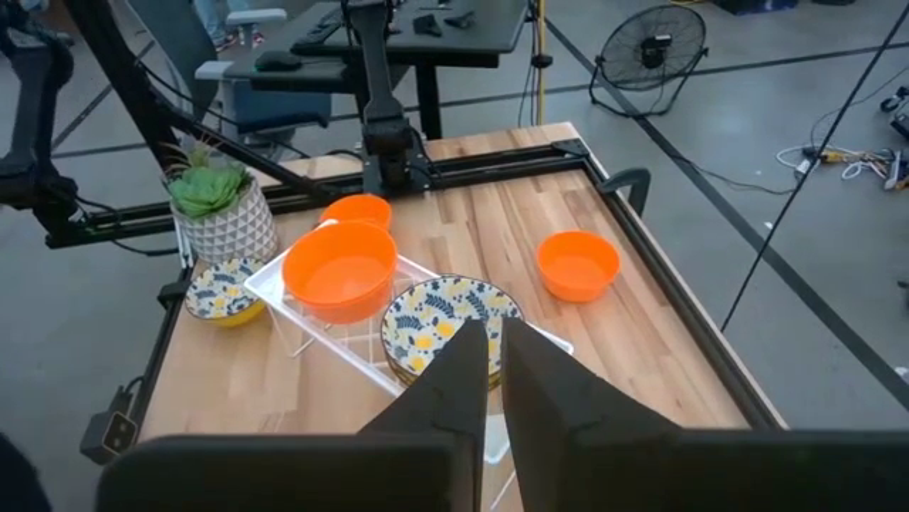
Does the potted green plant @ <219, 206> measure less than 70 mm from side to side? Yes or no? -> no
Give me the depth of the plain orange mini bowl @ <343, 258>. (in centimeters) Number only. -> 53.2
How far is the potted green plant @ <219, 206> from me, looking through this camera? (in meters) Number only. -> 0.673
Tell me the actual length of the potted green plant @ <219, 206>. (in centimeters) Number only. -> 17.8
